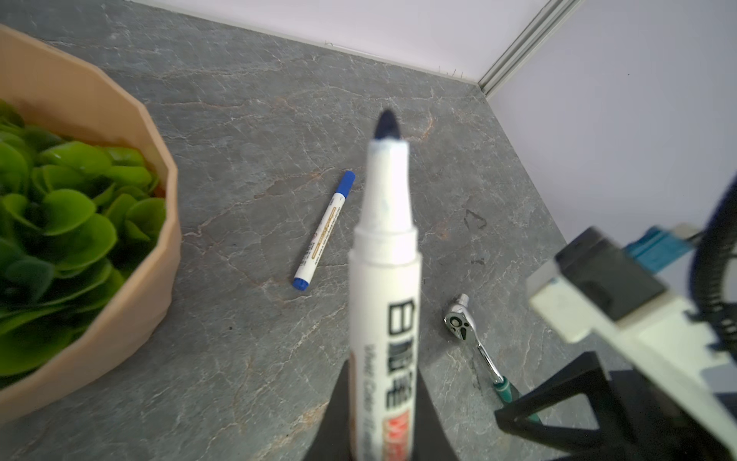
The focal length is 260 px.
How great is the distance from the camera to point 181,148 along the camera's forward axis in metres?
0.232

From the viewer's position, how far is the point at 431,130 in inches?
16.98

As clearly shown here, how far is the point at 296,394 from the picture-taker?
0.199 meters

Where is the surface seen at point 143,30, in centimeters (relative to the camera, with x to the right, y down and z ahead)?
(-23.2, -18.4, 26.1)

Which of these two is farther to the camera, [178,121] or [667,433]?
[178,121]

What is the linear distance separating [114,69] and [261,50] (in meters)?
0.150

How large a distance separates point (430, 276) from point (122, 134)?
0.917ft

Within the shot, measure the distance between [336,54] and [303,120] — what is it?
0.490 ft

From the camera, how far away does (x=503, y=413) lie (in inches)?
7.43

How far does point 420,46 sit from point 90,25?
45.5 cm

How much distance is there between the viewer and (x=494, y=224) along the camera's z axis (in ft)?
1.344

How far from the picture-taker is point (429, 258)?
31.8cm

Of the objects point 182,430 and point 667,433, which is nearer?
point 667,433

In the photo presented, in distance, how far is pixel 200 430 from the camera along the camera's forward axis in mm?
167

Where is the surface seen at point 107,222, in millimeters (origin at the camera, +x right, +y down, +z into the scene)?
(-97, -2, 94)

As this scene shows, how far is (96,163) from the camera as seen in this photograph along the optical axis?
0.353ft

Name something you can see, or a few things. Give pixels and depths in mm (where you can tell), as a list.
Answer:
- blue-capped pen (323,231): 250 mm
- uncapped white pen (383,279)

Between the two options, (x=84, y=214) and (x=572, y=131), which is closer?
(x=84, y=214)
